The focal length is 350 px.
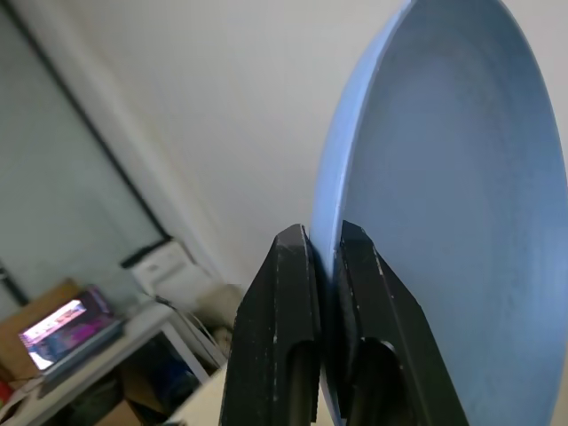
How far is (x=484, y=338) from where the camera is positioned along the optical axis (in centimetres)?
16.7

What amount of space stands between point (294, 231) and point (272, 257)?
0.035 feet

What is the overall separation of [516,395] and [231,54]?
2.889 ft

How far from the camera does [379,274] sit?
0.230ft

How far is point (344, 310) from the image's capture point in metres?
0.068

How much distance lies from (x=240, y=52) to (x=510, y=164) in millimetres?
786

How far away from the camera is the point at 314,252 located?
0.258ft

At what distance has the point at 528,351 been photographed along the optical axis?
0.169 metres

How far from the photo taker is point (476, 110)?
0.533 ft

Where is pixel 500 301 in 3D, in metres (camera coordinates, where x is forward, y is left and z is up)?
(0.178, -0.113, -0.046)

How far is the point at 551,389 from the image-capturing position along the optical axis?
15.7cm

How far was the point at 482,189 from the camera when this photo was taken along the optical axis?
6.79 inches

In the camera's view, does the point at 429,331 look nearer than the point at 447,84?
Yes

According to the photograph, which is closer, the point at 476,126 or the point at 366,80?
the point at 366,80

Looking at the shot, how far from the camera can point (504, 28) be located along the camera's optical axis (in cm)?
14.8

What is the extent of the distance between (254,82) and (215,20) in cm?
17.4

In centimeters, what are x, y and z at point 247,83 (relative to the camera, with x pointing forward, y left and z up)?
(87.6, 8.2, 32.2)

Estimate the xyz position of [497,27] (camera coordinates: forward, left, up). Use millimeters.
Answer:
(146, -91, 78)

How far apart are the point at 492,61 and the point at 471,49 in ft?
0.057

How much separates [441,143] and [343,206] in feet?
0.313

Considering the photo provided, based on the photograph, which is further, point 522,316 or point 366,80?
point 522,316
